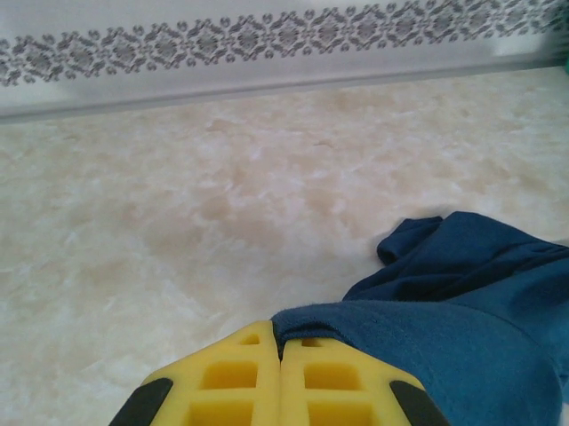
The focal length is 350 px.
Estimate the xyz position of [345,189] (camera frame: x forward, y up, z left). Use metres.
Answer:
(0.453, 0.034, -0.086)

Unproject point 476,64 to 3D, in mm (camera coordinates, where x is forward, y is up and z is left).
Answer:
(589, 259, -336)

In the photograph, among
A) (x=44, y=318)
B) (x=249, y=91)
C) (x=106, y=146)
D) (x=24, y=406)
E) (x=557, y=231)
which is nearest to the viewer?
(x=24, y=406)

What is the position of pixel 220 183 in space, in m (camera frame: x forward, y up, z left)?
(0.461, 0.043, 0.077)

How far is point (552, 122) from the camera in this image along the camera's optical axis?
51.1cm

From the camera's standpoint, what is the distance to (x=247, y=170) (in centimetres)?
47.2

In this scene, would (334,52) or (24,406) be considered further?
(334,52)

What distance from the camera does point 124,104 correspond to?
544 millimetres

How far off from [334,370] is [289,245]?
0.341 meters

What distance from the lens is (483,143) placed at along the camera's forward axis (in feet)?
1.614

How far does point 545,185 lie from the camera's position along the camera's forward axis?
1.484 ft

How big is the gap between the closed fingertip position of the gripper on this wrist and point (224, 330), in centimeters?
28.8

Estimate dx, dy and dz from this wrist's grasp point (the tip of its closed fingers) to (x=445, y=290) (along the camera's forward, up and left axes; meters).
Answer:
(0.267, -0.043, -0.173)

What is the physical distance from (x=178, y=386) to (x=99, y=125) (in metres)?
0.548

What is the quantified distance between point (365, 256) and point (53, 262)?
364 millimetres

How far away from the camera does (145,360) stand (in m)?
0.348

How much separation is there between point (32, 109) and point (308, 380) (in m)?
0.642

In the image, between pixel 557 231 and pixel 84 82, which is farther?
pixel 84 82

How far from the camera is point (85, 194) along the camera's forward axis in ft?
1.491

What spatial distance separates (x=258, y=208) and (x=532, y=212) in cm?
34.2

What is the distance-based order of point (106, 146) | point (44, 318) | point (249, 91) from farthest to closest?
point (249, 91)
point (106, 146)
point (44, 318)

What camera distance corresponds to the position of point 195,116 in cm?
52.6

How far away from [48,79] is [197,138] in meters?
0.244

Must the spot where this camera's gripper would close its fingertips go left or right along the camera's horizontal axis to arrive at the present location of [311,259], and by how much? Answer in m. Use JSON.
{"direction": "right", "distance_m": 0.037}

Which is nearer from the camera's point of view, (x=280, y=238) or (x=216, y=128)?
(x=280, y=238)

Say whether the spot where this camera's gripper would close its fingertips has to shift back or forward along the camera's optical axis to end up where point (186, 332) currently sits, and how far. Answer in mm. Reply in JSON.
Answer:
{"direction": "forward", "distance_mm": 268}

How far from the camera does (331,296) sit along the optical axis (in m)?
0.380
